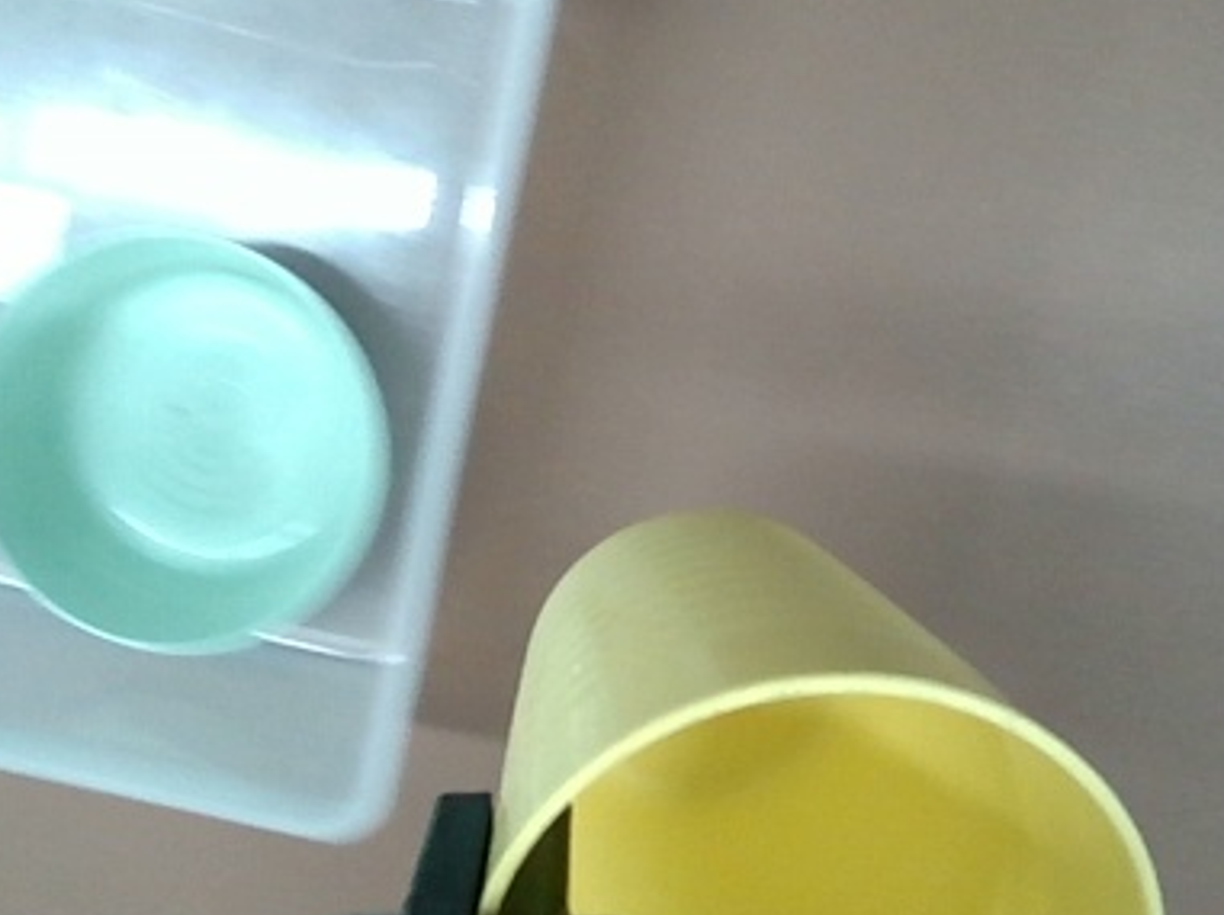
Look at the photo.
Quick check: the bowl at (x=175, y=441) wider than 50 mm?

yep

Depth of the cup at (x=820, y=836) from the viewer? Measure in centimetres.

21.3

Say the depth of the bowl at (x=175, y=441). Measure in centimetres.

39.3

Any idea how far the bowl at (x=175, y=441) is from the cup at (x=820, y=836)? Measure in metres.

0.255

